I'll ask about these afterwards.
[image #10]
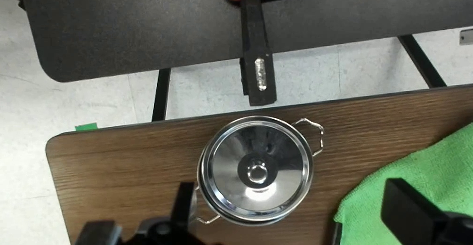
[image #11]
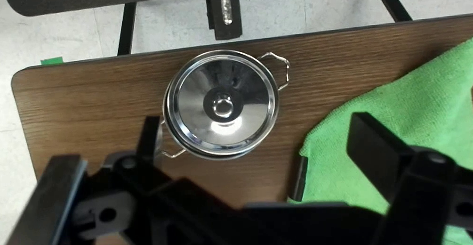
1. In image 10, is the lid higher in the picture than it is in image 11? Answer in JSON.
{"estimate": "no"}
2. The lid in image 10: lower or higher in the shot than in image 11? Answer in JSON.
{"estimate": "lower"}
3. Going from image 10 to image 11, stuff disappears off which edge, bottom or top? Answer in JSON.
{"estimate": "top"}
